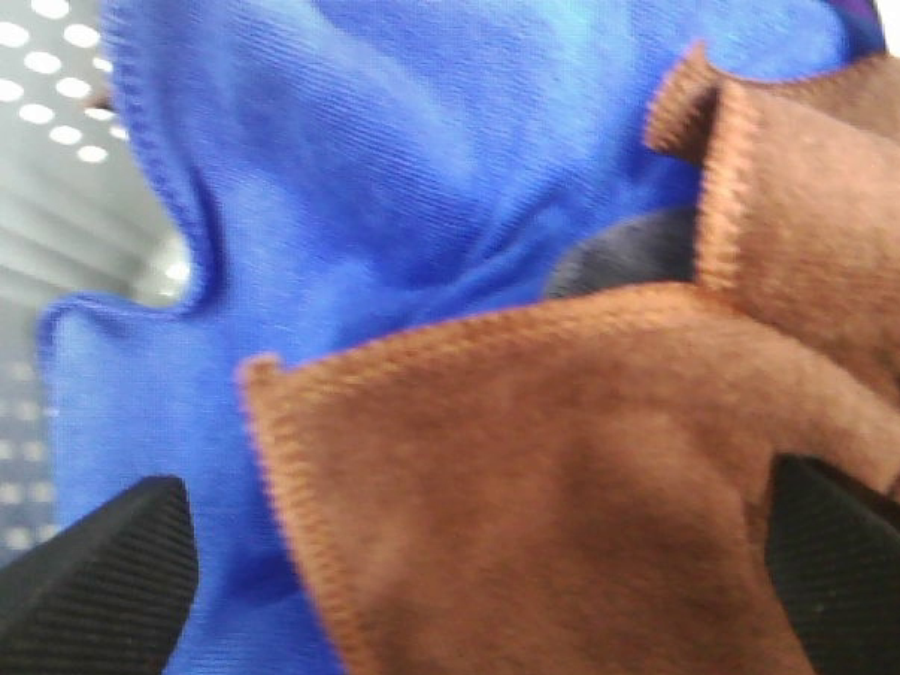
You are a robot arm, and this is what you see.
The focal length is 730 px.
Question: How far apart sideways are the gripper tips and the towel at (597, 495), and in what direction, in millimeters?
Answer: right by 21 mm

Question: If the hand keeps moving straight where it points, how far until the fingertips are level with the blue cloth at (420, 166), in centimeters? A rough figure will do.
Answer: about 7 cm

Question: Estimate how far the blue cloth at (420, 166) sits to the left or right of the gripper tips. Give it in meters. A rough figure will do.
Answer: left by 0.01 m

